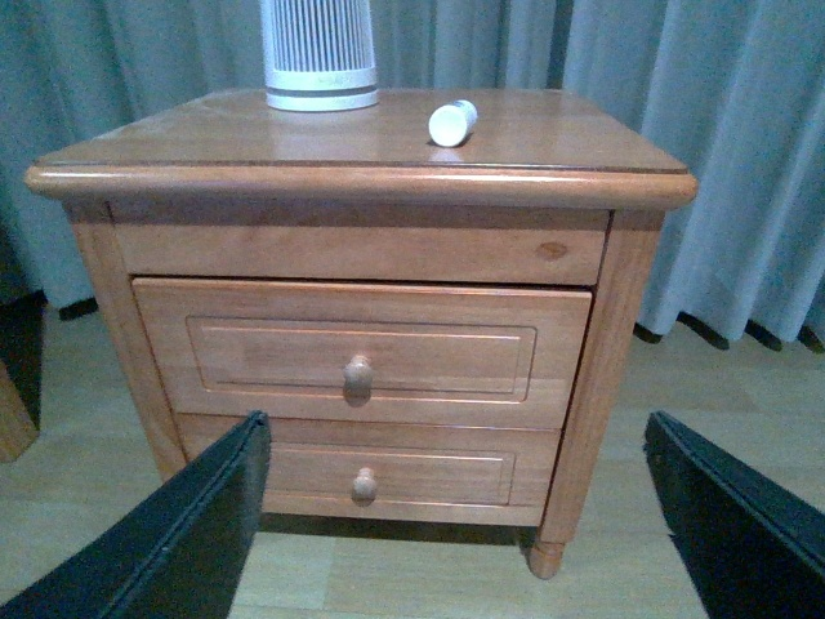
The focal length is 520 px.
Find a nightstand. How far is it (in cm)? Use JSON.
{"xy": [361, 259], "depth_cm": 40.0}
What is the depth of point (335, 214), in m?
0.381
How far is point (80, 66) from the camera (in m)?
0.909
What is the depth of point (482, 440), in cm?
49.9
